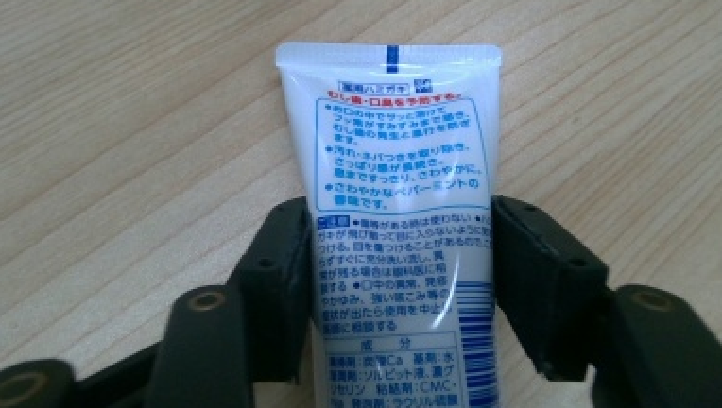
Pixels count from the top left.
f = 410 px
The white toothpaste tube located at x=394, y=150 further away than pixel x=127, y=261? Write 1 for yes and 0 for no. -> 0
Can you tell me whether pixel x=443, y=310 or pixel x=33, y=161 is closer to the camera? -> pixel x=443, y=310
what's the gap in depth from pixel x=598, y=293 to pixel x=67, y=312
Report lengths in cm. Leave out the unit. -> 3.6
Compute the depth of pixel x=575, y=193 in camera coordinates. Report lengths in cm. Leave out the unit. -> 11.9
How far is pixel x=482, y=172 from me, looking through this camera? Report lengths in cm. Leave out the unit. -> 8.8
